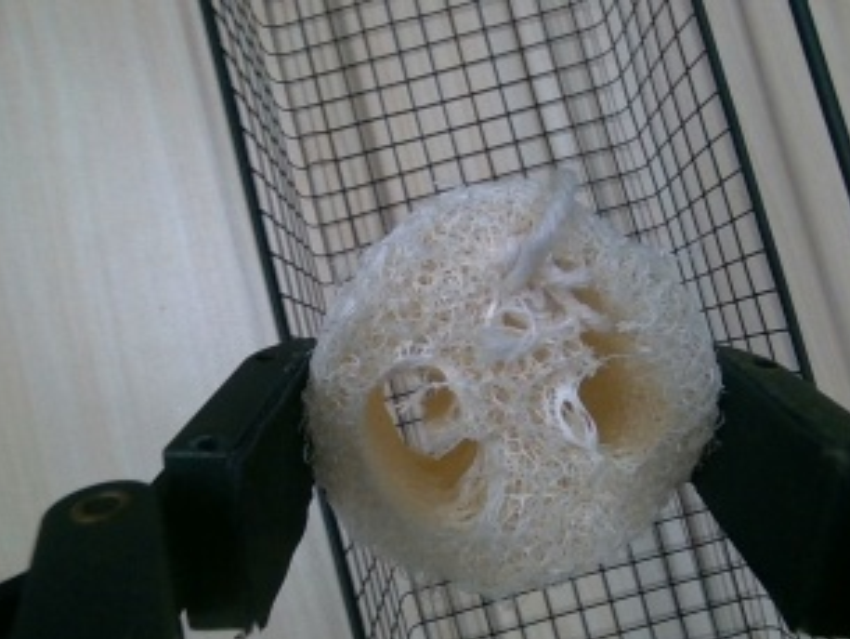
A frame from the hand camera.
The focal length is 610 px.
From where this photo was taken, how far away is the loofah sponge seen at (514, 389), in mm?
73
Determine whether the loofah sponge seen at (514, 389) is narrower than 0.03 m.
No.
